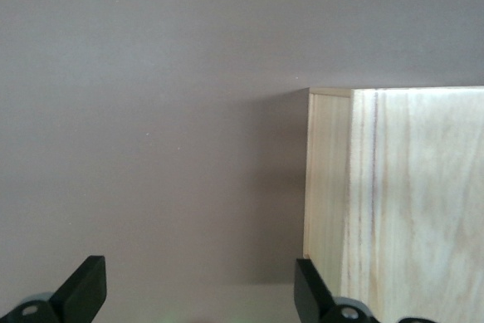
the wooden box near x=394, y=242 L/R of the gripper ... Right.
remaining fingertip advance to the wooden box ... 26 centimetres.
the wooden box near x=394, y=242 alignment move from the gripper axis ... Right 25 centimetres, down 8 centimetres.
